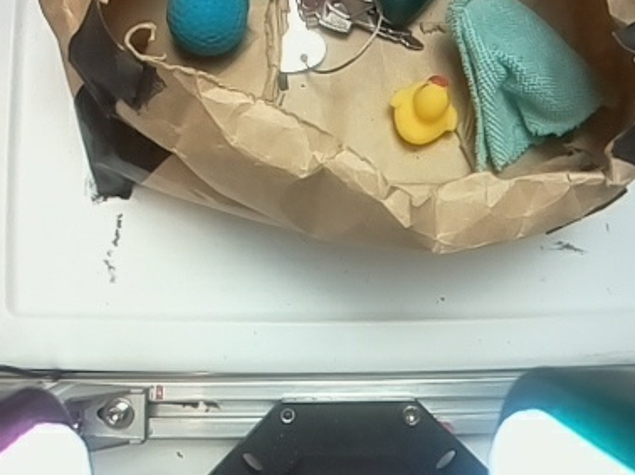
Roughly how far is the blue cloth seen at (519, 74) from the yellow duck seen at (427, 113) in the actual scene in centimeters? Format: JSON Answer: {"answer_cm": 4.7}
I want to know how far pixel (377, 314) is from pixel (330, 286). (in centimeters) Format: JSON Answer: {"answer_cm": 2.9}
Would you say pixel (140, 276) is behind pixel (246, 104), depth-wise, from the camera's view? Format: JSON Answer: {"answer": true}
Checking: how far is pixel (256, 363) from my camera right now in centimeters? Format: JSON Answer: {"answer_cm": 28.6}
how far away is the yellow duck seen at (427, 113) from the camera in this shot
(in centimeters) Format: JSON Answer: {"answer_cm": 28.7}
